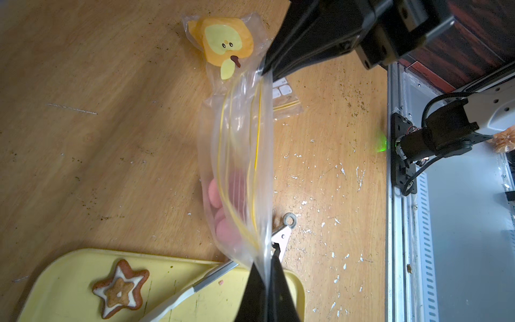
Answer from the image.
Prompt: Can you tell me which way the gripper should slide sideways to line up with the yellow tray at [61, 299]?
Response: left

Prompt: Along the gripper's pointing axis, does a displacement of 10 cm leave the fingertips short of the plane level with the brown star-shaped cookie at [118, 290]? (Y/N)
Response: N

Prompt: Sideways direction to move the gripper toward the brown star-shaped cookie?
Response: left

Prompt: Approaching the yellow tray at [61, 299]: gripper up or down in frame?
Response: down

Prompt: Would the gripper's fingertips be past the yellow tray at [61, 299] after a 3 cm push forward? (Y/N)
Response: N

